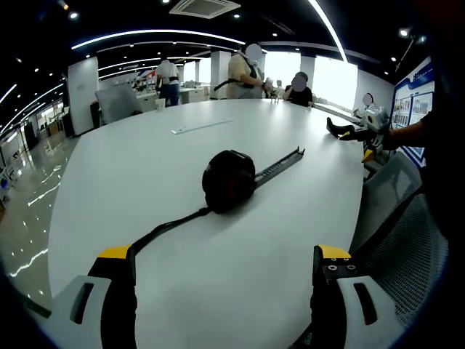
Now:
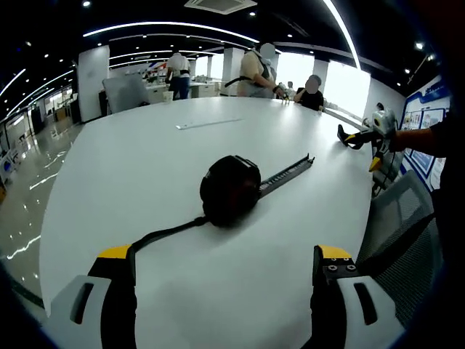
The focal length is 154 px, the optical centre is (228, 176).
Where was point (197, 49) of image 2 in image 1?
[185, 55]
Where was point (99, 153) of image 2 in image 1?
[99, 161]
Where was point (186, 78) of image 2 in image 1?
[175, 85]
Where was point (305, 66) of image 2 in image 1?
[292, 63]
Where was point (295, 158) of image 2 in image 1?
[286, 151]
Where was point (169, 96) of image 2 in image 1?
[161, 103]
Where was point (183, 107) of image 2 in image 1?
[176, 112]
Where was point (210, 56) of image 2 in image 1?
[197, 61]
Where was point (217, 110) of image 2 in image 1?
[209, 113]
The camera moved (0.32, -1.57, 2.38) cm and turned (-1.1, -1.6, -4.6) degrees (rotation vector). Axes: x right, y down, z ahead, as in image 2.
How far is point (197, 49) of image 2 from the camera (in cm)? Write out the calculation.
Match in image 1: (185, 55)
Lens distortion: too large to triangulate
Estimated depth ≈ 473.2 cm
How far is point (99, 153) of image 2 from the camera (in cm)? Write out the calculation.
Match in image 1: (99, 161)
Lens distortion: too large to triangulate
Estimated depth ≈ 34.7 cm
